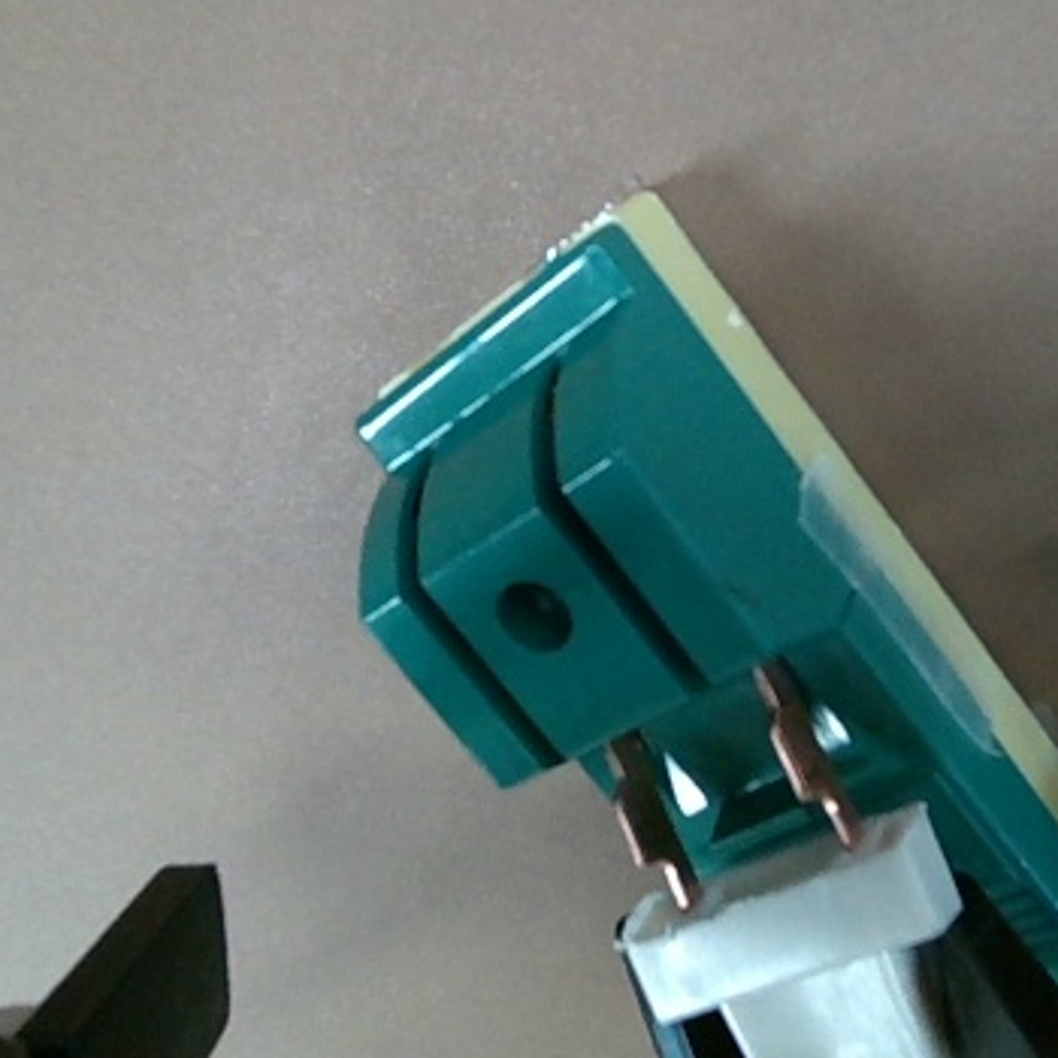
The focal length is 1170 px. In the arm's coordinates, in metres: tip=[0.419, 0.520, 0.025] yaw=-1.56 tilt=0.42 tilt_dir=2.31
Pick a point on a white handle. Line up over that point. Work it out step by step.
White handle: pixel (838, 965)
Spot straight below the gripper: (629, 771)
Gap right in the picture ≈ 0.039 m
Gap up in the picture ≈ 0.014 m, ignoring height (the point only appears below the landing spot because of the viewpoint)
Picture right, in the arm's axes = (cos(yaw), sin(yaw)) = (cos(-1.56), sin(-1.56)) = (0.011, -1.000)
Picture up, in the arm's axes = (-sin(yaw), cos(yaw)) = (1.000, 0.011)
Move = gap right × picture right + gap up × picture up = 0.039 × (0.011, -1.000) + 0.014 × (1.000, 0.011) = (0.014, -0.039) m
Goal = tip + move = (0.419, 0.520) + (0.014, -0.039) = (0.433, 0.481) m
Distance to move = √(0.014² + (-0.039)²) = 0.041 m
Lined up to begin with (within 0.02 m)? 0.041 ≥ 0.02, so no
